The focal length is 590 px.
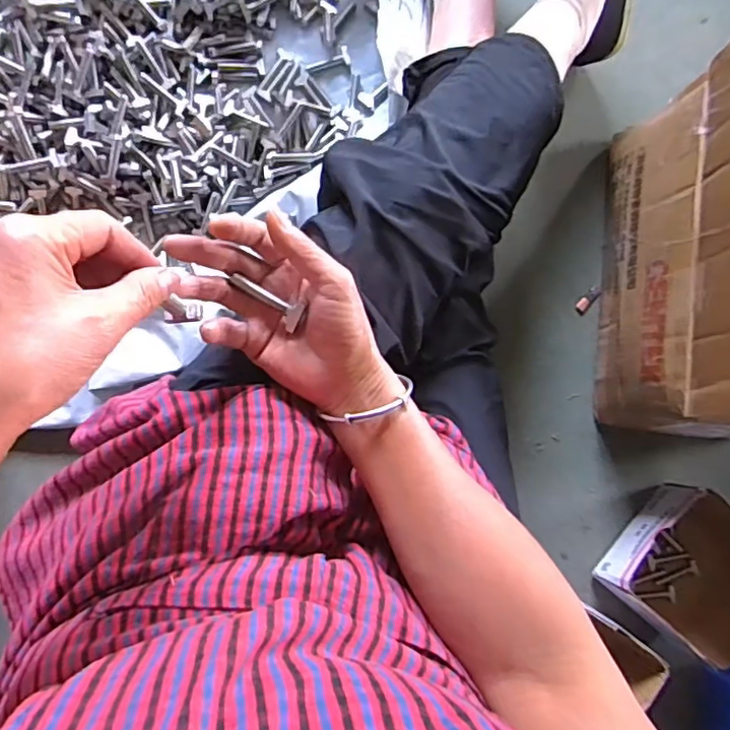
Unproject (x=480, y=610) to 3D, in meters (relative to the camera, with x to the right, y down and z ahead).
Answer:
(0.068, 0.145, 0.339)

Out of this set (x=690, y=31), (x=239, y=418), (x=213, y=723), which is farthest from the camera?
(x=690, y=31)

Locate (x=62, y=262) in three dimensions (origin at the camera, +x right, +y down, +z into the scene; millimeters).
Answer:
(-127, -42, 242)

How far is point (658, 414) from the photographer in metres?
0.615

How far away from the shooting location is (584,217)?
75.6 centimetres

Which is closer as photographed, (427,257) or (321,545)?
(321,545)

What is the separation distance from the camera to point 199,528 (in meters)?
0.341

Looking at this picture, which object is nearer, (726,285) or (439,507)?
(439,507)

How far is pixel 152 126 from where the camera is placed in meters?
0.666

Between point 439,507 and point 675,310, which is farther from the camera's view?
point 675,310

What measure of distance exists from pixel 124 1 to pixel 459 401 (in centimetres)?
56.6

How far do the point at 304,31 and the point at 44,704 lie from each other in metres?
0.740

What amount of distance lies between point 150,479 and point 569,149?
649 mm

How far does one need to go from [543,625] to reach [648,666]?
40.3 cm

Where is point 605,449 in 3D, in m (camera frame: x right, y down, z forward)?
(0.293, 0.105, 0.728)

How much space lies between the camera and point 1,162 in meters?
0.647

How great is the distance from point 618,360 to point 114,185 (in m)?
0.598

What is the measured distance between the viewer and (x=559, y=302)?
0.747 meters

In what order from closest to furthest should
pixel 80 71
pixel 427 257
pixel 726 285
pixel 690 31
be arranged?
pixel 427 257 → pixel 726 285 → pixel 80 71 → pixel 690 31

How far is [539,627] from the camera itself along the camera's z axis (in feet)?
1.080

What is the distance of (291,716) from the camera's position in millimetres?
201

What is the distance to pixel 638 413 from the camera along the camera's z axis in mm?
641

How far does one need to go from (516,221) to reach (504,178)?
251mm
